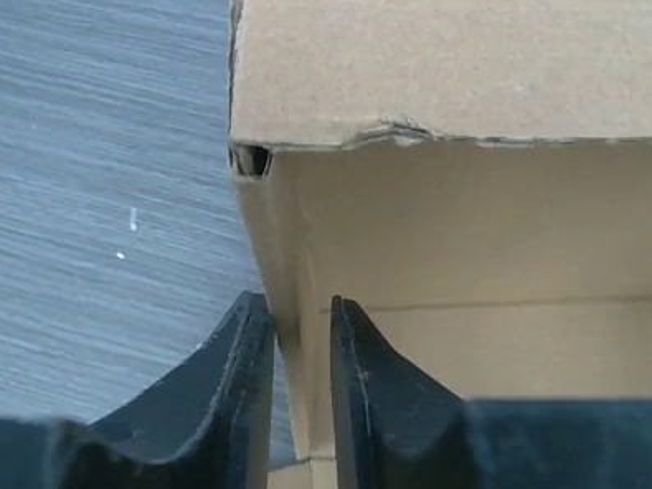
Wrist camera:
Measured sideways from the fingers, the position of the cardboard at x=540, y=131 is 1.4 inches to the right.
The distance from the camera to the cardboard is 3.7 inches.
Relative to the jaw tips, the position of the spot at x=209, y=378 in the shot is lower.
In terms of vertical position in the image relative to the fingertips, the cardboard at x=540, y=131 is further up.
